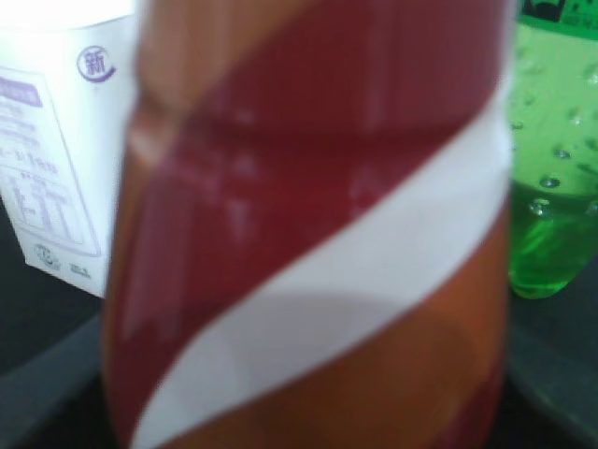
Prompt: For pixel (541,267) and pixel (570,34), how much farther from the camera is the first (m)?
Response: Pixel (541,267) is farther by 0.041 m.

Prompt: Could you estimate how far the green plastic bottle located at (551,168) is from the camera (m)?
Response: 0.135 m, roughly.

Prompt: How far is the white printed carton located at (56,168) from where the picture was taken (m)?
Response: Approximately 0.137 m.

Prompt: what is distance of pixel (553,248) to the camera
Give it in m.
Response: Roughly 0.150 m from the viewpoint.

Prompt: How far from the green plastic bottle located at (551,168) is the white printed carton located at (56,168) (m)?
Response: 0.146 m or so.

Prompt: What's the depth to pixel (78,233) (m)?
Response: It's about 0.150 m away.

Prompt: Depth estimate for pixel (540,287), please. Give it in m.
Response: Maybe 0.159 m.

